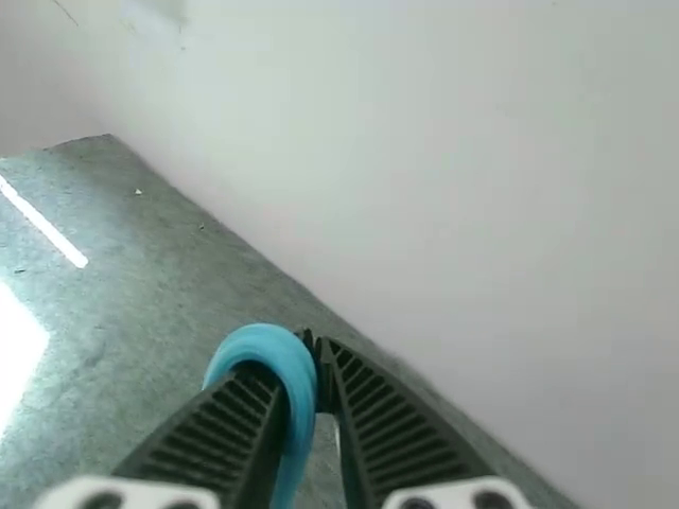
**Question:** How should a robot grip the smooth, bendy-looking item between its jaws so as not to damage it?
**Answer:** Gently, without squeezing too hard

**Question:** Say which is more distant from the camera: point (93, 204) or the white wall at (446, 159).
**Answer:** point (93, 204)

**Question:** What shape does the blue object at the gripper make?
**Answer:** It curves over in an arch, like a hook.

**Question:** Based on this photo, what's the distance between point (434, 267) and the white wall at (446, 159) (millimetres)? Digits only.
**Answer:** 106

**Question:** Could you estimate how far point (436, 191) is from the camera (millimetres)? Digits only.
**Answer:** 422

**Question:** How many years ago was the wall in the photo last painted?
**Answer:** Can't tell from the photo

